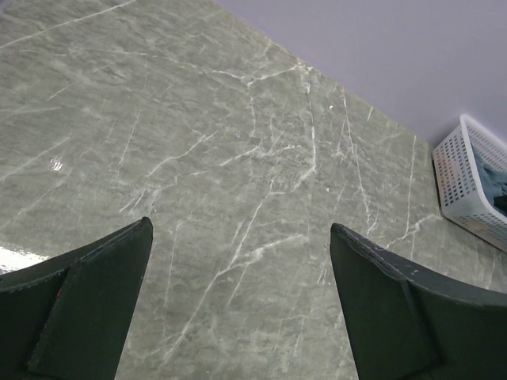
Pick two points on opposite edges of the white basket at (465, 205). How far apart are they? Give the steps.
Physical size: about 26.2 cm
Edge pixels: (469, 116), (469, 230)
Apparent size = 230 - 116 = 114 px
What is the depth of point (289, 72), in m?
0.607
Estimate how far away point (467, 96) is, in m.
0.666
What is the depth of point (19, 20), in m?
0.371
